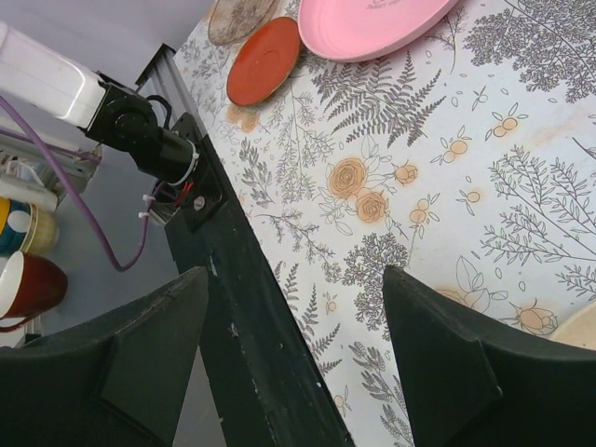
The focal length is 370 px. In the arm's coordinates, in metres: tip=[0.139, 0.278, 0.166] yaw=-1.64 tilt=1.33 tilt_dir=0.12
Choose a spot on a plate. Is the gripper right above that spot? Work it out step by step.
Plate: pixel (340, 30)
Going straight down, the gripper lands at: (424, 319)
Error right in the picture ≈ -0.043 m
Error up in the picture ≈ 0.301 m
Picture right, in the arm's axes = (cos(yaw), sin(yaw)) = (cos(-1.64), sin(-1.64)) = (-0.069, -0.998)
Picture up, in the arm's axes = (-sin(yaw), cos(yaw)) = (0.998, -0.069)
Move = error right · picture right + error up · picture up = -0.043 · (-0.069, -0.998) + 0.301 · (0.998, -0.069) = (0.303, 0.022) m
Goal = tip + move = (0.139, 0.278) + (0.303, 0.022) = (0.442, 0.300) m
Distance to move = √(0.303² + 0.022²) = 0.304 m
Lined up (within 0.02 m)? 0.304 ≥ 0.02, so no
